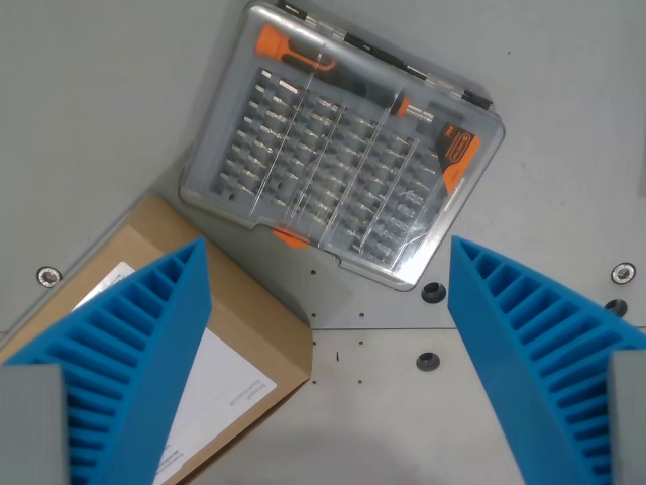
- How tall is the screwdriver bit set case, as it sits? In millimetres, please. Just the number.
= 25
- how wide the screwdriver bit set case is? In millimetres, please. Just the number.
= 169
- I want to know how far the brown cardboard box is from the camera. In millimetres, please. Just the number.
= 388
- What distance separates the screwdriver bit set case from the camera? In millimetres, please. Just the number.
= 379
